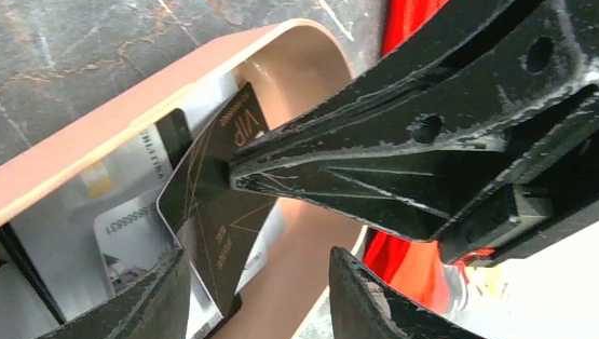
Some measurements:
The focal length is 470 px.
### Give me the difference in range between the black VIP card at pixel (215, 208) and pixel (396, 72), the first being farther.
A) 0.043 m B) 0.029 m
B

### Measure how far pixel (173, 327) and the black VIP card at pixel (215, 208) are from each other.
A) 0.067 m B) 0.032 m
A

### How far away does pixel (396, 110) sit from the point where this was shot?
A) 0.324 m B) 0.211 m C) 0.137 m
C

